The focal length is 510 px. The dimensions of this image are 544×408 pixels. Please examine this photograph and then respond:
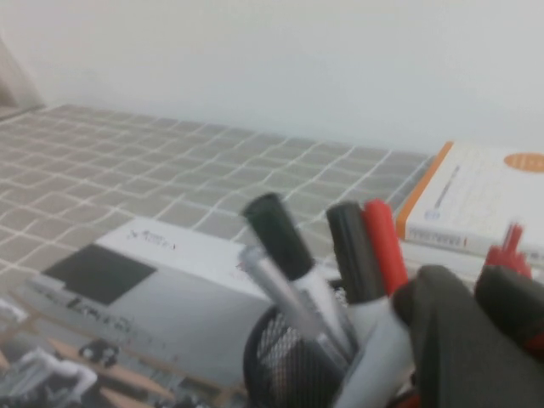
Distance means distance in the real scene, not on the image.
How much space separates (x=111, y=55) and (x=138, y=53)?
61 mm

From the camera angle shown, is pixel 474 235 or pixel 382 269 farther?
pixel 474 235

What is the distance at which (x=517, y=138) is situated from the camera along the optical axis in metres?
0.576

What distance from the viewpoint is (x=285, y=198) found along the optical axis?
1.762 ft

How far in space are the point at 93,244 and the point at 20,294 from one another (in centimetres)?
7.3

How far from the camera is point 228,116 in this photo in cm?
78.1

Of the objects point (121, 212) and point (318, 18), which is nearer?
point (121, 212)

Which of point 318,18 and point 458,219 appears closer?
point 458,219

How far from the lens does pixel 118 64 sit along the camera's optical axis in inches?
33.50

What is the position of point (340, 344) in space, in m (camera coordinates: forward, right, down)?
(0.197, 0.029, 0.052)

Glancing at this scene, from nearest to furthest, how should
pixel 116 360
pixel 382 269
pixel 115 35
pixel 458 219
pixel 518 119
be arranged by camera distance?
1. pixel 382 269
2. pixel 116 360
3. pixel 458 219
4. pixel 518 119
5. pixel 115 35

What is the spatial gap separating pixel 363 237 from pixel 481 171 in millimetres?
315

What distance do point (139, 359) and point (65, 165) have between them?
43.8 centimetres

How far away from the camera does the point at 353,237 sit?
8.13 inches

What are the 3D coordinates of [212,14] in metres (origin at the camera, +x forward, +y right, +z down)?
(0.705, -0.072, -0.266)

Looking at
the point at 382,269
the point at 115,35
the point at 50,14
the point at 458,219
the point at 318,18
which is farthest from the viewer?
the point at 50,14

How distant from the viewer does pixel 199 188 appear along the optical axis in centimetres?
57.5

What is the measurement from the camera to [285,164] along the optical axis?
62.8 centimetres

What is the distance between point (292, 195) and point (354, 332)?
1.140 ft

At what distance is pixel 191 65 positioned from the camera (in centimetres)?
77.2

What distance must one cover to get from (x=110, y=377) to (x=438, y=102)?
0.479 m

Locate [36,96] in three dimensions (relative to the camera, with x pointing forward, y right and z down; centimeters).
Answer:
(101.2, -44.5, -22.1)

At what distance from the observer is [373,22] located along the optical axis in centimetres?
59.7
